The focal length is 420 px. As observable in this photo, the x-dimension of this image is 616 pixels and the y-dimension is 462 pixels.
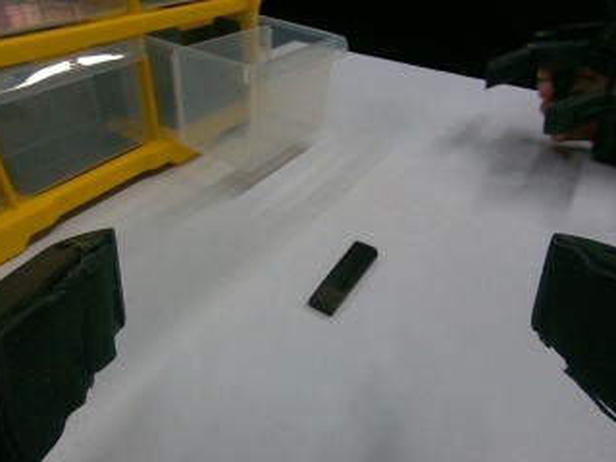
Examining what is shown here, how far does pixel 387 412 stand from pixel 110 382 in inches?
5.22

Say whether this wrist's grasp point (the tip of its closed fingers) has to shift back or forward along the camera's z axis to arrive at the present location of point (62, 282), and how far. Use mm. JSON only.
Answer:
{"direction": "back", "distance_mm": 44}

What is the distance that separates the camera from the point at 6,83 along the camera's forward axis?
22.0 centimetres

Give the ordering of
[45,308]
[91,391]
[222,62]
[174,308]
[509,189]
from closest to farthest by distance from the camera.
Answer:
[45,308]
[91,391]
[174,308]
[222,62]
[509,189]

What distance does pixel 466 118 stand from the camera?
0.48 meters

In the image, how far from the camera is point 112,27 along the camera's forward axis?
269 millimetres

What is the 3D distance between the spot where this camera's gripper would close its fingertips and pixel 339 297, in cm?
13.5

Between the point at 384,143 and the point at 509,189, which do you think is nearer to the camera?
the point at 509,189

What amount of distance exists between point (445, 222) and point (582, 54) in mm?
196

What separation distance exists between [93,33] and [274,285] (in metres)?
0.20

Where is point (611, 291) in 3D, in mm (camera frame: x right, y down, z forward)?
(52, 10, 74)

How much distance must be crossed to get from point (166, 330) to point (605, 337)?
0.20 m

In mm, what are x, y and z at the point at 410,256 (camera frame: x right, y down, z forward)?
(69, 18, 285)

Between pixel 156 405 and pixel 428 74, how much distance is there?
555 mm

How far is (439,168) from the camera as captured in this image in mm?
385

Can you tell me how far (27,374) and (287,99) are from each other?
11.12 inches

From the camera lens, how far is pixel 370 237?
29.8 cm

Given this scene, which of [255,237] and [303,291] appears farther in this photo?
[255,237]

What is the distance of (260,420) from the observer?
0.19 metres

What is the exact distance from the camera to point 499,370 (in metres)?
0.22

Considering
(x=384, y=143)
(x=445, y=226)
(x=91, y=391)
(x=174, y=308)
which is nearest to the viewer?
(x=91, y=391)

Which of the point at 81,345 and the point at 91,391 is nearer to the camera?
the point at 81,345

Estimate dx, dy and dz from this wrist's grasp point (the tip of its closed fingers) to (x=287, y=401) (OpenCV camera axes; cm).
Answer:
(-1.4, 7.3, 8.2)

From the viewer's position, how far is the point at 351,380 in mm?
208

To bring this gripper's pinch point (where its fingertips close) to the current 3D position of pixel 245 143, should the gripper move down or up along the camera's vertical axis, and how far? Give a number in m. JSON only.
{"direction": "up", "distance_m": 0.070}

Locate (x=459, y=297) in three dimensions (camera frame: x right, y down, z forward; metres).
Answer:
(0.092, 0.040, 0.258)

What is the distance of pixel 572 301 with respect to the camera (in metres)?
0.08
